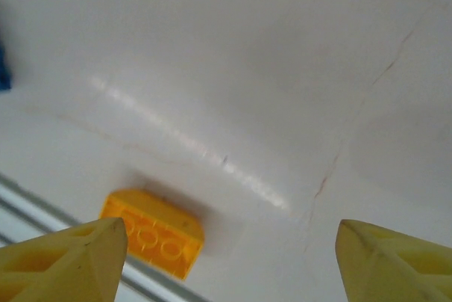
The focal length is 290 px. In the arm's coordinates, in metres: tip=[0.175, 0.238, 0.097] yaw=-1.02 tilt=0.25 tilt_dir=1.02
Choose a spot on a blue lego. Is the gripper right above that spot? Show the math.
Blue lego: at (1, 78)
Going straight down, the gripper lands at: (247, 151)
Offset right in the image: about -0.149 m
Offset up in the image: about 0.041 m
Image right, in the arm's axes = (cos(yaw), sin(yaw)) = (cos(-1.02), sin(-1.02)) = (0.523, -0.852)
Image up, in the arm's axes = (-sin(yaw), cos(yaw)) = (0.852, 0.523)
Move = offset right * image right + offset up * image up = -0.149 * (0.523, -0.852) + 0.041 * (0.852, 0.523) = (-0.043, 0.148) m
Goal = tip + move = (0.175, 0.238) + (-0.043, 0.148) = (0.132, 0.386) m
Distance to move = sqrt((-0.043)^2 + 0.148^2) = 0.154 m
Lined up (within 0.02 m)? 0.154 >= 0.02, so no
